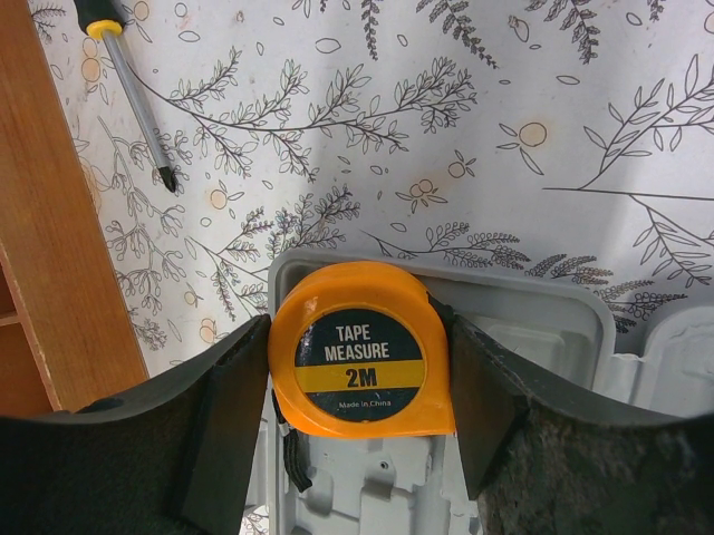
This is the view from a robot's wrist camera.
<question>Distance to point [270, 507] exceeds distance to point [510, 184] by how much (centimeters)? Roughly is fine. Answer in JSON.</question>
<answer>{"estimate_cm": 4}</answer>
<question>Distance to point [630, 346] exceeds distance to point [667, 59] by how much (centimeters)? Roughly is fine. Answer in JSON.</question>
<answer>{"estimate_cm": 2}</answer>
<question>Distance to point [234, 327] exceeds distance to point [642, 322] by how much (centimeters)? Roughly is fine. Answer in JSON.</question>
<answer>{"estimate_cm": 7}</answer>
